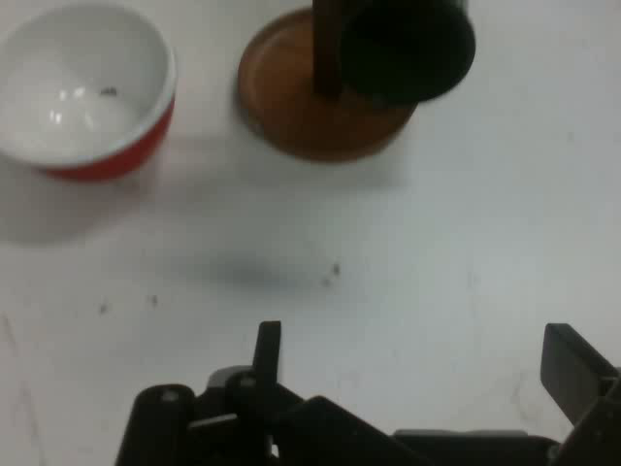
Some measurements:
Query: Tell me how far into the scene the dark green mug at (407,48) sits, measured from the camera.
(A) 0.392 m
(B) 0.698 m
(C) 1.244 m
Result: A
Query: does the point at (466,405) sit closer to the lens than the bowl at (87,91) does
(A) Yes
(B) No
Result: A
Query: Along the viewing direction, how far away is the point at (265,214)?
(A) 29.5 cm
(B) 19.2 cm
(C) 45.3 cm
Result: C
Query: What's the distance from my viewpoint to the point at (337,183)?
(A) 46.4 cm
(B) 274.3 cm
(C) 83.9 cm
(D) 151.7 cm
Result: A
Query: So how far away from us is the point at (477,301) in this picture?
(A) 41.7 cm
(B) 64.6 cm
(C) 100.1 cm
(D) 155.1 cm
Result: A
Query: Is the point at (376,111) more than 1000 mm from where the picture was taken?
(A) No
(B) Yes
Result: A
